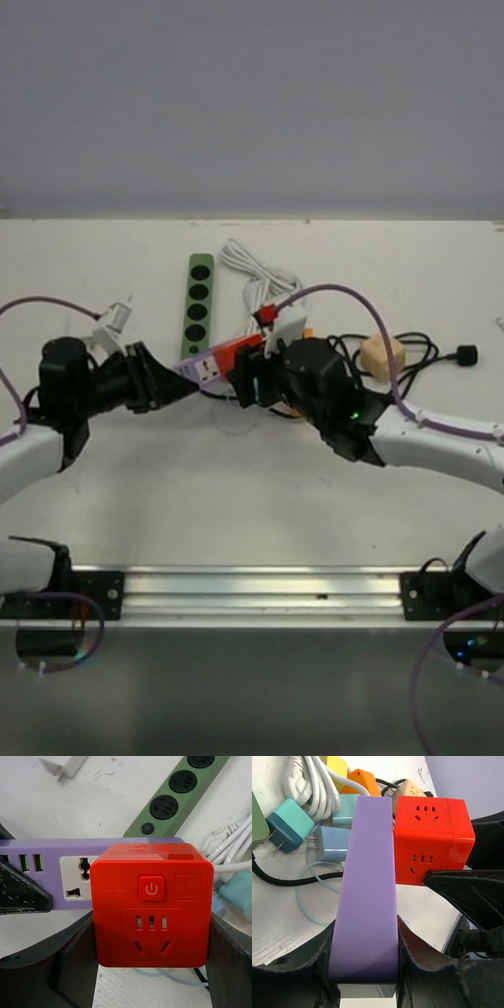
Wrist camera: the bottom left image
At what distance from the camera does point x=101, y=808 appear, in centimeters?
35.9 centimeters
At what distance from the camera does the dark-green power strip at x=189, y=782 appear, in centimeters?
29.8 centimeters
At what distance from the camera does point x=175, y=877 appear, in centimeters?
10.8 centimeters
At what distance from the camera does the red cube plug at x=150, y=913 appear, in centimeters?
11.4 centimeters
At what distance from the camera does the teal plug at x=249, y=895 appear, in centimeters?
21.8 centimeters
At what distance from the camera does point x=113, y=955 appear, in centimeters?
12.2 centimeters
